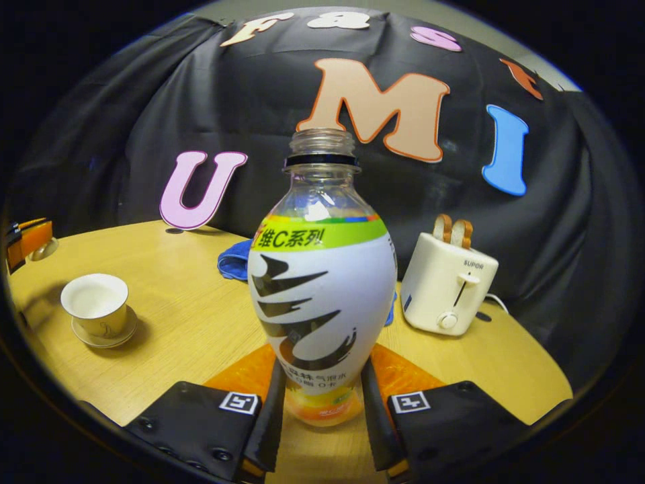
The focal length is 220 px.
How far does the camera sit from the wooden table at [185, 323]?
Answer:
About 21.2 centimeters.
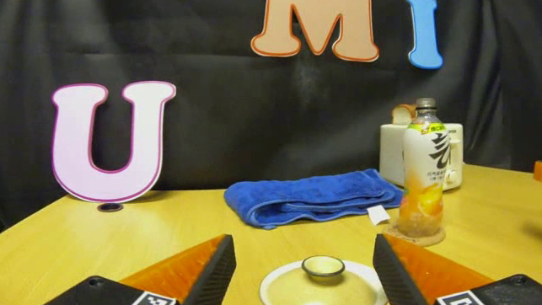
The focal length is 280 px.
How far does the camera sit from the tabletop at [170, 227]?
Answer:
About 42.8 centimeters.
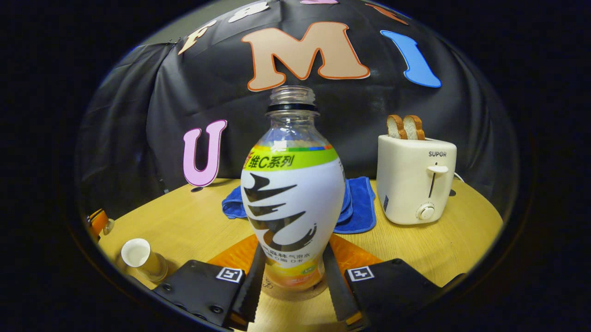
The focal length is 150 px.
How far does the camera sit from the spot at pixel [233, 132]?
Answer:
About 51.3 centimeters.
